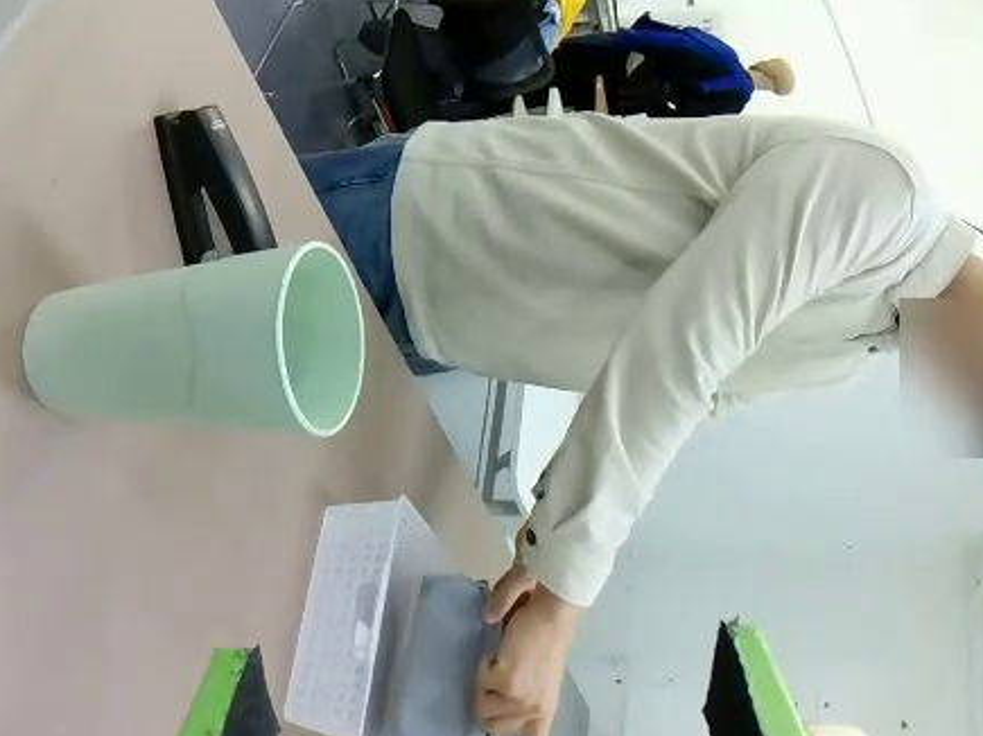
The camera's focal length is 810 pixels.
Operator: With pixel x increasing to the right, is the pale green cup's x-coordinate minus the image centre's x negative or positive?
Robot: Negative.
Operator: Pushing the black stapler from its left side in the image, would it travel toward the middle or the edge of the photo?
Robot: The middle.
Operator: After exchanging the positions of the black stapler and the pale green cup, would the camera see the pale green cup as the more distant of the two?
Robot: Yes.
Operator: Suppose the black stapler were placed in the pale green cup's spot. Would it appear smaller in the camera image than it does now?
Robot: No.
